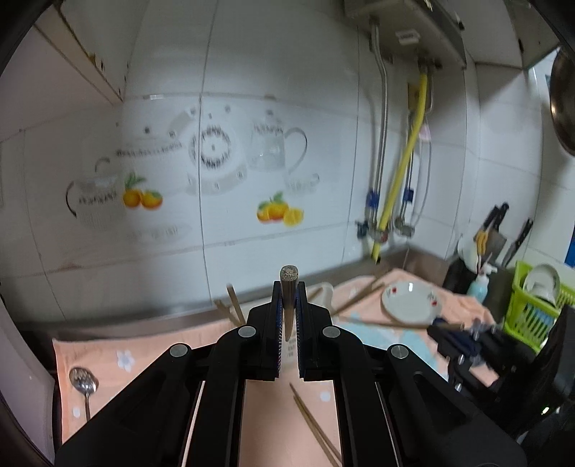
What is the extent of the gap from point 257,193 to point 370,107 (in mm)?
342

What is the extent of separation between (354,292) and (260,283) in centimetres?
27.2

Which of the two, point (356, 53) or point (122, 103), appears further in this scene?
point (356, 53)

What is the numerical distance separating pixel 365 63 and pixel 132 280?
66.5cm

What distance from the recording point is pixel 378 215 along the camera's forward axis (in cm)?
57.4

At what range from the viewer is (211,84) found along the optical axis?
270mm

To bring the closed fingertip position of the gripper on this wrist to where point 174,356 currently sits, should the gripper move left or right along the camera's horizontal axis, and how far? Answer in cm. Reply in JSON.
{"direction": "left", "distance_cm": 4.0}

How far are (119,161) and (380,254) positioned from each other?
0.662 m

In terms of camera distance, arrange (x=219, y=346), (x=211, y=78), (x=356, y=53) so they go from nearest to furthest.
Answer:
(x=219, y=346), (x=211, y=78), (x=356, y=53)

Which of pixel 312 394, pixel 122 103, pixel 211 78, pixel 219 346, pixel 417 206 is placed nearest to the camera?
pixel 219 346

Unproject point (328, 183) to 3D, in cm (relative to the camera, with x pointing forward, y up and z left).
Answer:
(44.9, 10.3, -8.0)

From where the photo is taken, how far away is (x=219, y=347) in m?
0.069

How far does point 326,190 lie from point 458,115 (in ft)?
1.660

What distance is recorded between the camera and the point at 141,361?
0.295 m

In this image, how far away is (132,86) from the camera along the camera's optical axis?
207 millimetres

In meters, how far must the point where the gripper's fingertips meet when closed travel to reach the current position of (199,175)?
0.262

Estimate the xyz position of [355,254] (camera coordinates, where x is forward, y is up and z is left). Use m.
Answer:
(0.578, -0.060, -0.177)

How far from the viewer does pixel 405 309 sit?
0.531 metres

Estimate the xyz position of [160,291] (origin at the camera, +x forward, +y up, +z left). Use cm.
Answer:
(33.6, -10.6, 23.1)

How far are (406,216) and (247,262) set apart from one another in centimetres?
54.2

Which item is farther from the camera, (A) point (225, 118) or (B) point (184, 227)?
(B) point (184, 227)

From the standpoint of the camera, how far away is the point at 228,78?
27.9 centimetres

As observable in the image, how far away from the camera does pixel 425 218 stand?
2.087ft

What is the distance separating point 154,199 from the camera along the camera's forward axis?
28.8 centimetres

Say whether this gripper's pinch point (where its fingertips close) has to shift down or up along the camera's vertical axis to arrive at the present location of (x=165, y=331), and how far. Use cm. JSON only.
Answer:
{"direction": "down", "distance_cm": 14.7}

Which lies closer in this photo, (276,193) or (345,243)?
(276,193)

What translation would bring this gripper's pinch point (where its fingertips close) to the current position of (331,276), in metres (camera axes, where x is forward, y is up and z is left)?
(0.388, -0.070, -0.100)
